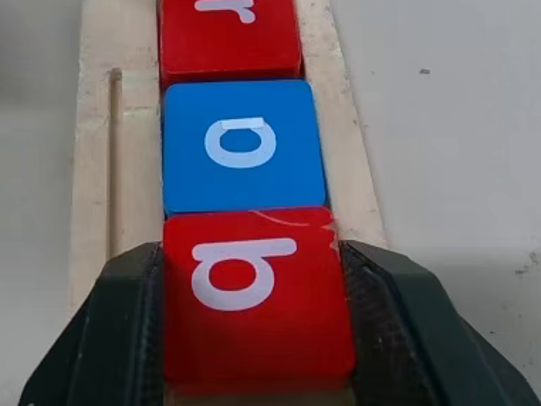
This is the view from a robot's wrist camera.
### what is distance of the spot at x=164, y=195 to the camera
107 mm.

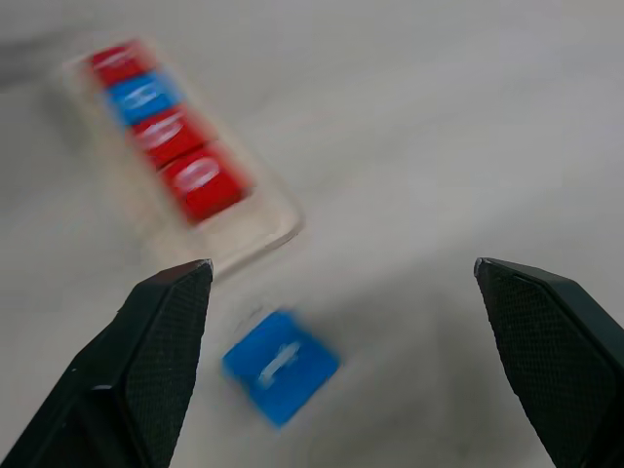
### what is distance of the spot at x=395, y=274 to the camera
160 mm.

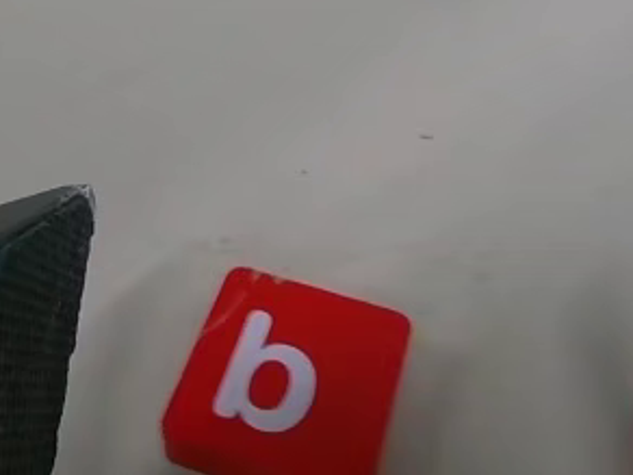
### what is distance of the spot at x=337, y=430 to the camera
123 mm.

